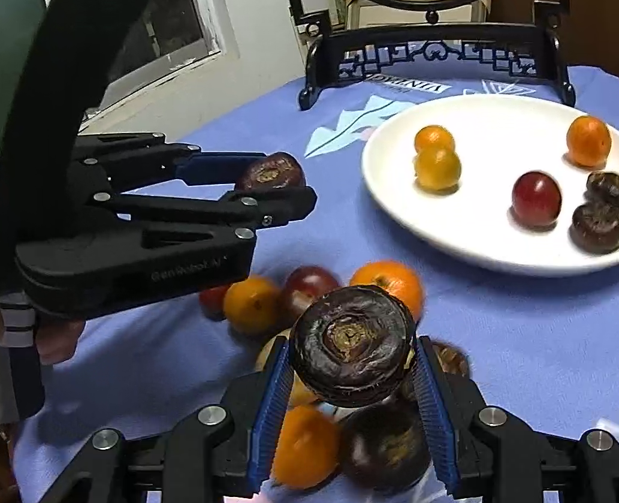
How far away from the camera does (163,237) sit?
0.396 ft

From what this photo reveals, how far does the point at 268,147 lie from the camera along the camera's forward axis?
0.433 meters

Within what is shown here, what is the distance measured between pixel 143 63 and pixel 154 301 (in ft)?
4.585

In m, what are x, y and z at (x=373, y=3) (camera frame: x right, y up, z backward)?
(0.227, 1.007, -1.240)

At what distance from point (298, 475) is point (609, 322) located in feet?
0.630

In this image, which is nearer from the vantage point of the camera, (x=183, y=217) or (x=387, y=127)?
(x=183, y=217)

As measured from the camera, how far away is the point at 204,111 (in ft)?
4.271

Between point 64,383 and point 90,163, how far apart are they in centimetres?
19.4

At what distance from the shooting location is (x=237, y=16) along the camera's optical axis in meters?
1.187

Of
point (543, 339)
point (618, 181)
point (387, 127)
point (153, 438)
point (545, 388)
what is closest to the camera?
point (153, 438)

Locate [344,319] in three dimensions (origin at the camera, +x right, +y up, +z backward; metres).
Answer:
(0.011, -0.021, -0.114)

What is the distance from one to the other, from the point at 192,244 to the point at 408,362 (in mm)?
79

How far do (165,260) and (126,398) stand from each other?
16.1cm

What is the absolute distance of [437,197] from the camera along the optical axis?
273 millimetres

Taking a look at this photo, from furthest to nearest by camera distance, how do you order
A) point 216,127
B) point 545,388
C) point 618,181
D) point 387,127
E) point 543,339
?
1. point 216,127
2. point 387,127
3. point 618,181
4. point 543,339
5. point 545,388

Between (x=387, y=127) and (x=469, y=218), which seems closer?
(x=469, y=218)

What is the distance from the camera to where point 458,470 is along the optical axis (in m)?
0.059

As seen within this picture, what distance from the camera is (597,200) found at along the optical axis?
213 mm

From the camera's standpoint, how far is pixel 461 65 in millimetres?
460

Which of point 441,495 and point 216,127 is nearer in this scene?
point 441,495

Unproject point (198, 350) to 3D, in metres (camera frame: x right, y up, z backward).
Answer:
(-0.075, -0.065, -0.231)

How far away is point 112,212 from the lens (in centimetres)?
12.3

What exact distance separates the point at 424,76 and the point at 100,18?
52.2 cm
